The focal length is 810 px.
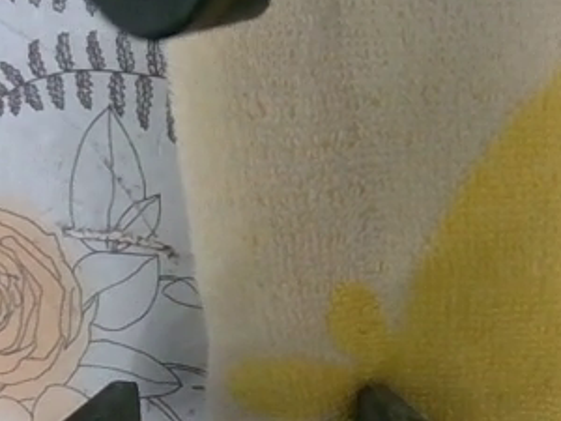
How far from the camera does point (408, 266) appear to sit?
0.460ft

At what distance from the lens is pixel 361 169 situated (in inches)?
5.45

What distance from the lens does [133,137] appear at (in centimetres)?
14.4

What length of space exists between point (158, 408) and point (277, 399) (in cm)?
2.5

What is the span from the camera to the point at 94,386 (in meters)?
0.15

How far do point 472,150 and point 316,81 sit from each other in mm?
28

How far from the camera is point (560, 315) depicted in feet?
0.45

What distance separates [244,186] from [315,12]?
0.03 metres

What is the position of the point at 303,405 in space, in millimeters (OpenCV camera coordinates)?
(4, 35, 145)

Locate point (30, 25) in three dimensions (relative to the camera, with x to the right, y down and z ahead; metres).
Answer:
(-0.043, -0.031, 0.141)

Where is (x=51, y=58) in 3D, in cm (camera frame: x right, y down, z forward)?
(-4.0, -2.6, 14.2)

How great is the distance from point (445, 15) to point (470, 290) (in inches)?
1.77

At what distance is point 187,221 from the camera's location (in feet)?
0.48

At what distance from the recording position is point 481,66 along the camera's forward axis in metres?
0.13

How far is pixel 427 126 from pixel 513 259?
0.086 feet

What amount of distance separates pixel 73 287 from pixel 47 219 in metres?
0.01

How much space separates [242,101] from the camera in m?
0.14

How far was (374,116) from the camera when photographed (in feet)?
0.45
